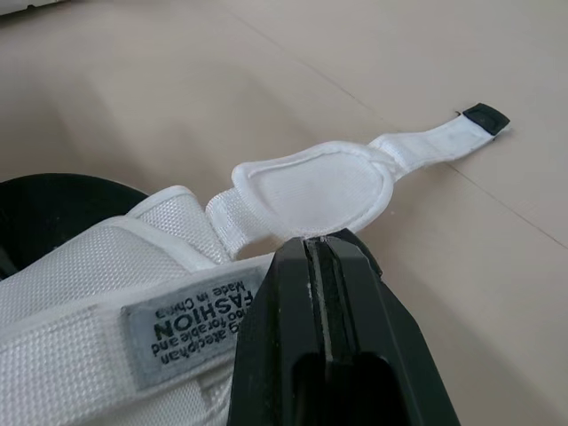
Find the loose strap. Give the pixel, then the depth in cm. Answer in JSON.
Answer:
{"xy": [310, 186], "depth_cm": 13.3}

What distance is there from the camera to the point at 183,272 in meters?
0.09

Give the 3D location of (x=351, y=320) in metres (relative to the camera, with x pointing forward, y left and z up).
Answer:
(0.061, -0.012, -0.019)

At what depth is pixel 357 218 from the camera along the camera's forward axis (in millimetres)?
131

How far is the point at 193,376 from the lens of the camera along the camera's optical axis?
76 millimetres

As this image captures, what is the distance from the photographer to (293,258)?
0.08m

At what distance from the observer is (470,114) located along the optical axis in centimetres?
21.7

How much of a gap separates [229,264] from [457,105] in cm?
21.2

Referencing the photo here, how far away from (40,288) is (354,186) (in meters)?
0.11

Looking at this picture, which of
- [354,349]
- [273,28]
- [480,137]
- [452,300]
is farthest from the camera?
[273,28]

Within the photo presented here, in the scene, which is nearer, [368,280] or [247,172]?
[368,280]

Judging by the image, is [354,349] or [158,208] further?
[158,208]

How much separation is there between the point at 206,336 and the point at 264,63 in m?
0.23

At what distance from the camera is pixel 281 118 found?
8.69 inches

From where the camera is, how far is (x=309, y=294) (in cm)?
6.7

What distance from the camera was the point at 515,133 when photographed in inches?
8.66

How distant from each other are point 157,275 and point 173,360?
0.083ft

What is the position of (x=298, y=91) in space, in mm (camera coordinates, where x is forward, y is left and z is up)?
(238, -9, 84)
